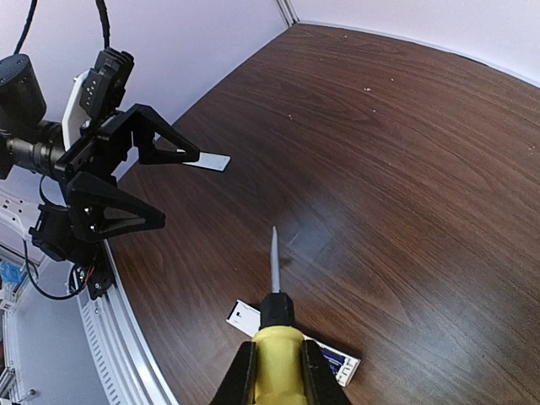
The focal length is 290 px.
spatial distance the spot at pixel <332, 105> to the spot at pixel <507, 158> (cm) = 28.3
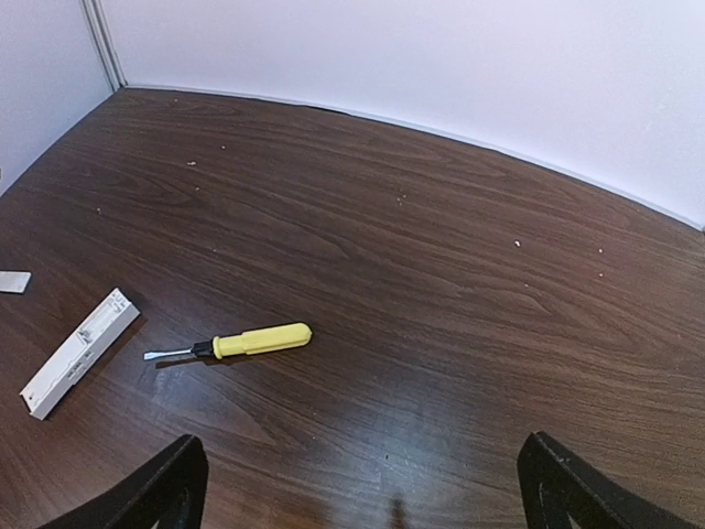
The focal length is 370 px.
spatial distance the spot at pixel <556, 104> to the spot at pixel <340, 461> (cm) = 47.6
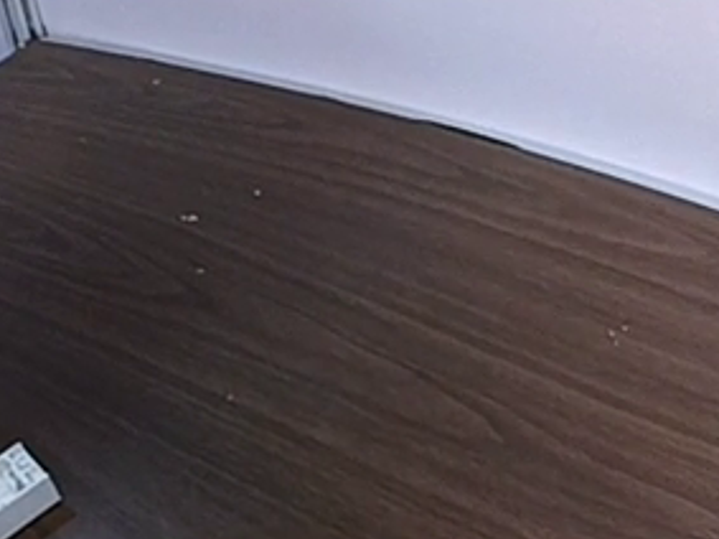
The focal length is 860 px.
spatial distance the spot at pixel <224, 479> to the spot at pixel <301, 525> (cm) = 4.6
